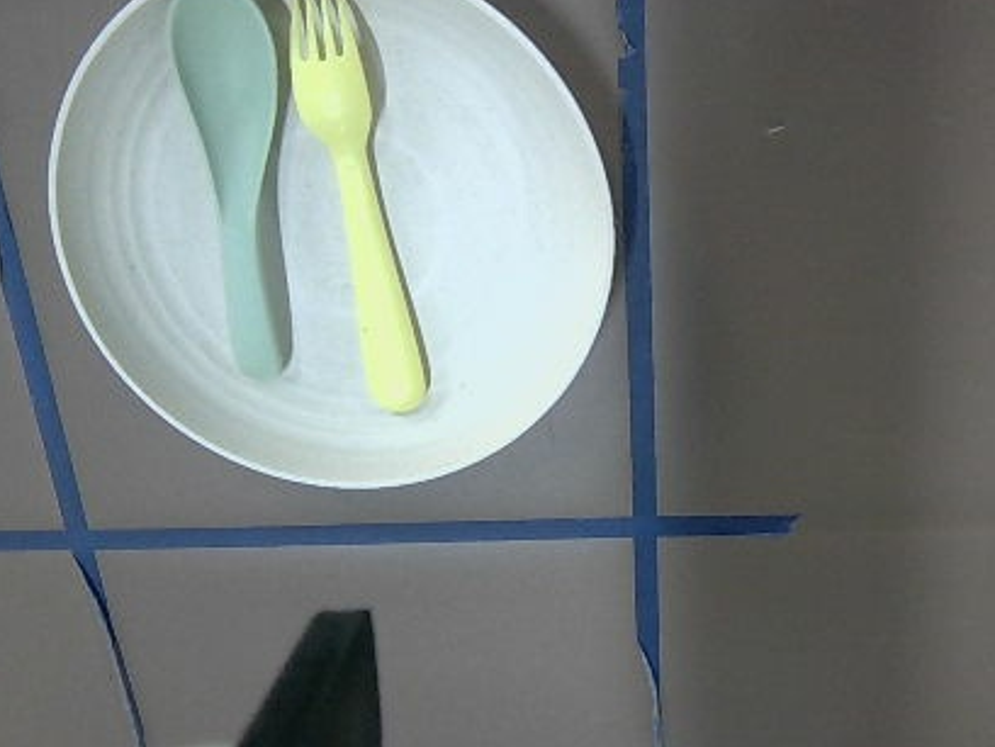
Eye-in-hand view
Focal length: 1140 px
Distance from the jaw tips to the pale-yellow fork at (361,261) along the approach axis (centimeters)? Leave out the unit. 26.5
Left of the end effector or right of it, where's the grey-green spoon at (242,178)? left
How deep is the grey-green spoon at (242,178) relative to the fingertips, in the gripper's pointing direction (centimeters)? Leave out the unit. 25.6
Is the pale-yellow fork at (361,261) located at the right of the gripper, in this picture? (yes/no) No
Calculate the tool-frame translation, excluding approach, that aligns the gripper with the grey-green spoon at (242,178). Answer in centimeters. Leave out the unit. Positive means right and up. -15.6, 4.9
